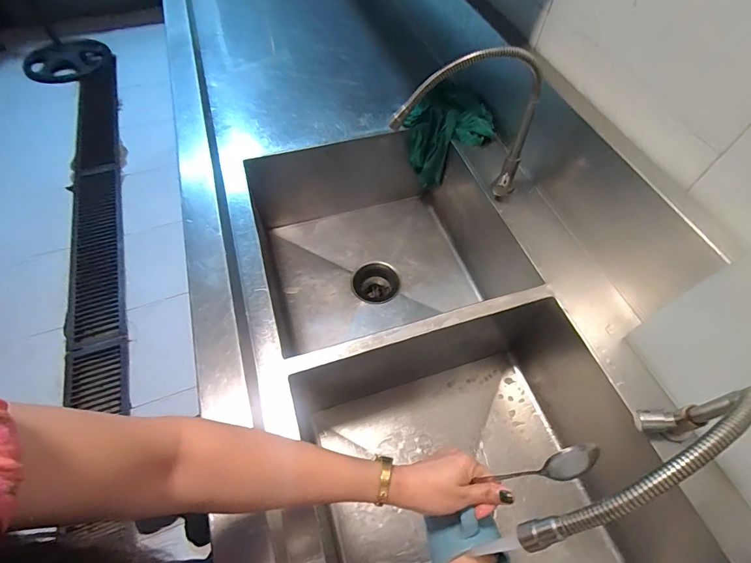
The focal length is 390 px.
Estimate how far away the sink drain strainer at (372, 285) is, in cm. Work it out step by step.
Edge pixels: (350, 282), (400, 282)
True size: about 11.8 cm
Size in pixels = 400 - 350 = 50 px
Depth = focal length * true size / size in pixels = 390 * 11.8 / 50 = 92.0 cm
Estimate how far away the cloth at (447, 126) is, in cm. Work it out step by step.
Edge pixels: (410, 165), (485, 102)
True size: about 22.1 cm
Size in pixels = sqrt((485 - 410)^2 + (165 - 102)^2) = 98 px
Depth = focal length * true size / size in pixels = 390 * 22.1 / 98 = 87.9 cm
